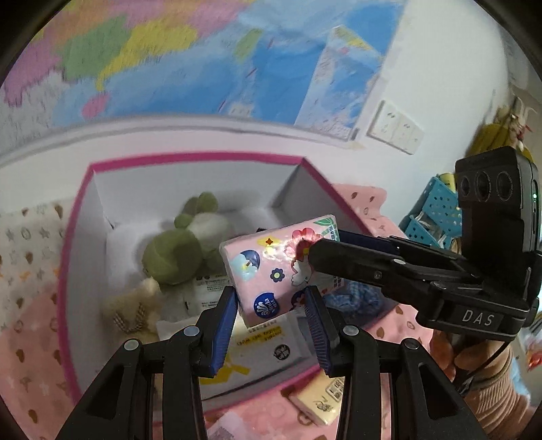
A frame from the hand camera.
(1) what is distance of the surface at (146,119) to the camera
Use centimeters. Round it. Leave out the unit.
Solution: 18
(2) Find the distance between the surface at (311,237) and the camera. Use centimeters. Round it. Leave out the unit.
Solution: 13
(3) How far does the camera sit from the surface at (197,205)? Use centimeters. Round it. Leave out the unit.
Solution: 23
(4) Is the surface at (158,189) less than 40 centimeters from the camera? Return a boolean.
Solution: True
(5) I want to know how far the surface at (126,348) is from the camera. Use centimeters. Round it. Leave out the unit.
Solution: 6
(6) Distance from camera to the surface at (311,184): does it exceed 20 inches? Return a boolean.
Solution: False
